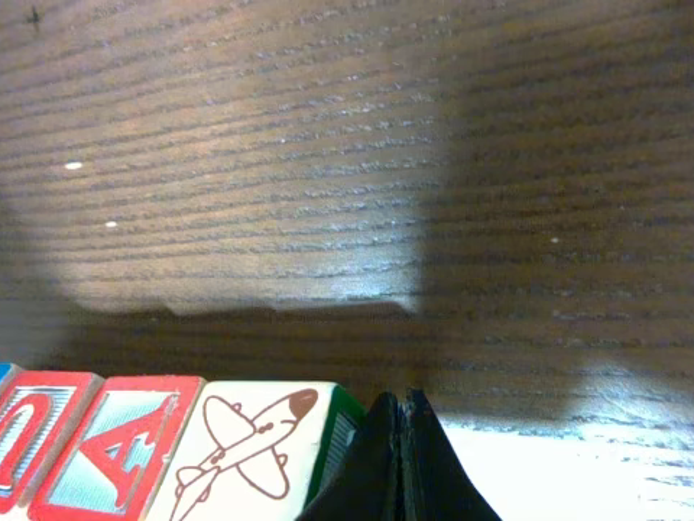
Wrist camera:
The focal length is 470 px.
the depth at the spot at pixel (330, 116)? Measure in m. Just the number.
0.09
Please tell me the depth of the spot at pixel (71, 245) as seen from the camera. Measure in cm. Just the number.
13
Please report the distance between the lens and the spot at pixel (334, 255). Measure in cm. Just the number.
10
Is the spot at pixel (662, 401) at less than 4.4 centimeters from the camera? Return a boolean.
false
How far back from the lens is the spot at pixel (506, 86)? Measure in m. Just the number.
0.08
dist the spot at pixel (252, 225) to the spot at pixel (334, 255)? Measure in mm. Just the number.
21
